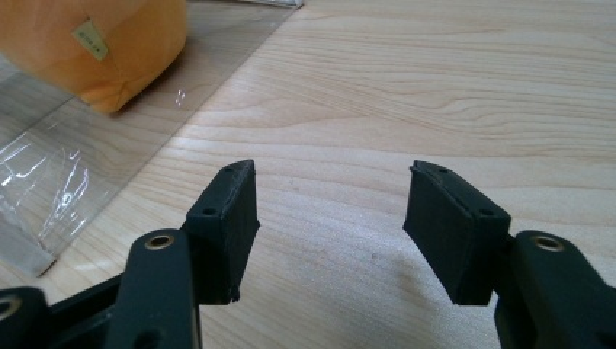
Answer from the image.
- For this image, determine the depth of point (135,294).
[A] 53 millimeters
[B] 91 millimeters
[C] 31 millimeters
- [A]
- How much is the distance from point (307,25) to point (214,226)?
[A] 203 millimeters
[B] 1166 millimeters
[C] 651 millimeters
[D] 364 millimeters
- [A]
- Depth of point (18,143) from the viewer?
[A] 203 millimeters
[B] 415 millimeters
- [A]
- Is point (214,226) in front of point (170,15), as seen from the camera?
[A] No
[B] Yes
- [B]
